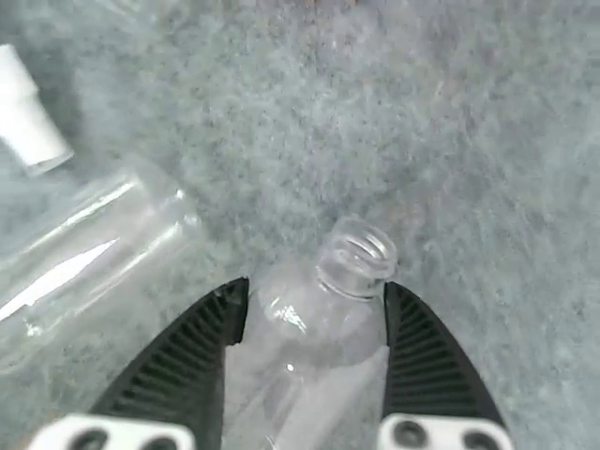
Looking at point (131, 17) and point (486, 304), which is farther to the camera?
point (486, 304)

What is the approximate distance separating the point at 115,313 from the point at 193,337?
3.99 inches

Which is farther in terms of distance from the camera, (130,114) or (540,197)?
(540,197)

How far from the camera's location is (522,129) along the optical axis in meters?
0.209

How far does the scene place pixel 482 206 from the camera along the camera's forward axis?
21.0 centimetres

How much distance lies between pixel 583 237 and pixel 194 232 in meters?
0.199

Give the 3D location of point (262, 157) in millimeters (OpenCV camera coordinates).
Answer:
(-20, -30, 185)

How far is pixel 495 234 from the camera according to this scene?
0.699ft

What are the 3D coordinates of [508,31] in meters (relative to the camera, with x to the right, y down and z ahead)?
(0.095, -0.092, 0.201)

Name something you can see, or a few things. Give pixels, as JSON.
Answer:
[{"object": "clear capless bottle", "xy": [323, 310]}]

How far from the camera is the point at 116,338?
18.7 cm

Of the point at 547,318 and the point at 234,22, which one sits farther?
the point at 547,318

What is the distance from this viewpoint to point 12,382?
0.596 ft

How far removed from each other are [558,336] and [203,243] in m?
0.192

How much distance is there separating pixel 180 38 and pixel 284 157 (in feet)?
0.208

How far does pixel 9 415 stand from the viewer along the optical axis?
184 mm

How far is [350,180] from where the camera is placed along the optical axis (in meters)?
0.194

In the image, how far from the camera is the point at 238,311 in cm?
11.5
